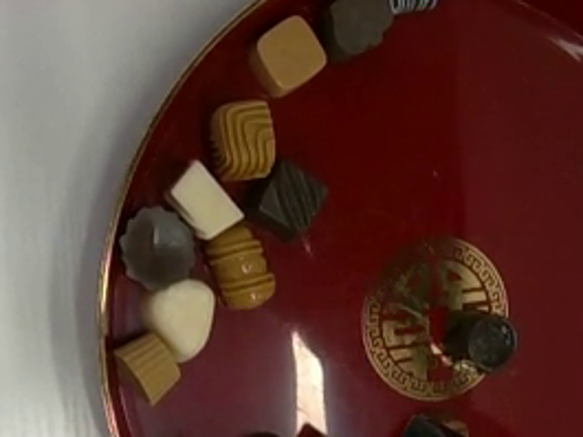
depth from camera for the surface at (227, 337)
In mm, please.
approx. 342 mm
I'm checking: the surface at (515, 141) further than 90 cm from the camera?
no
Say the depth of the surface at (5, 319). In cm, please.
approx. 31.3 cm
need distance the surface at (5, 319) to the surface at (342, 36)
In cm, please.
approx. 16.8 cm
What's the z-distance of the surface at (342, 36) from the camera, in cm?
approx. 34.9 cm
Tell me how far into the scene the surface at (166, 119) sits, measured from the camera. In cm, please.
approx. 31.9 cm
